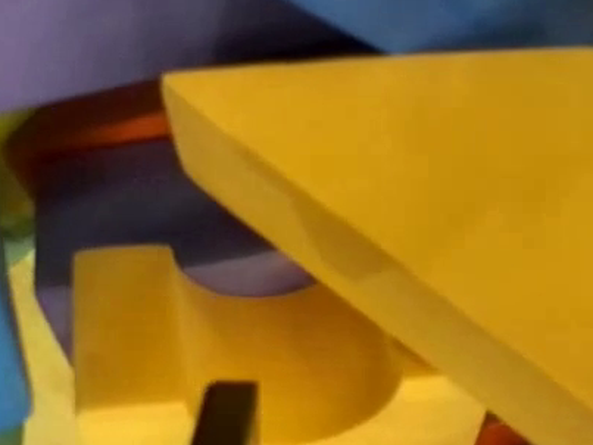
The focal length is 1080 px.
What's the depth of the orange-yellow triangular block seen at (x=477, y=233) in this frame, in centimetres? 16.0 cm
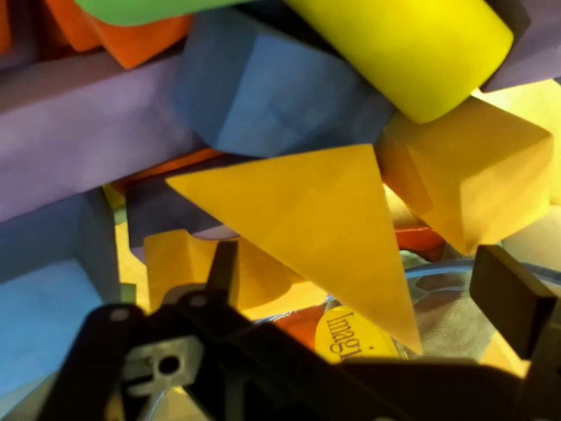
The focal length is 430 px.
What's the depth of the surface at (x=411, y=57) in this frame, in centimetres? 12.3 cm
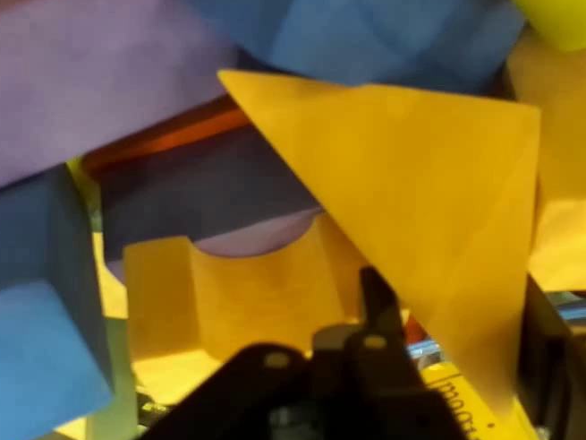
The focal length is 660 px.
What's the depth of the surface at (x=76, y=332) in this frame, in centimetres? 13.6 cm
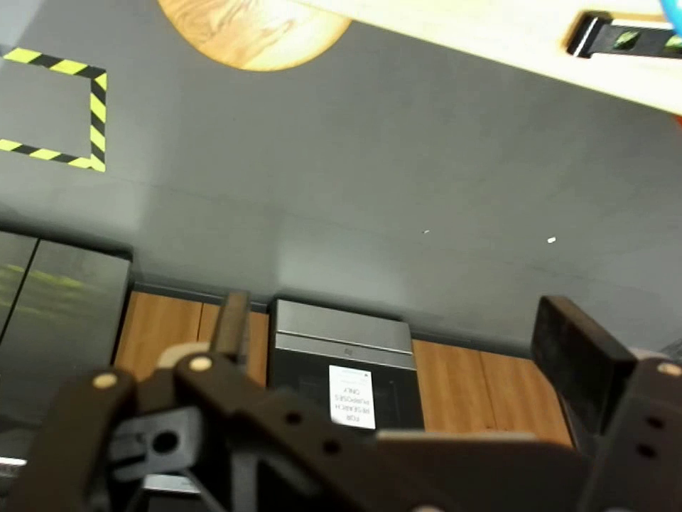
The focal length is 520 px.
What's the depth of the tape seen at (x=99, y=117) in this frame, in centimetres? 178.5 cm
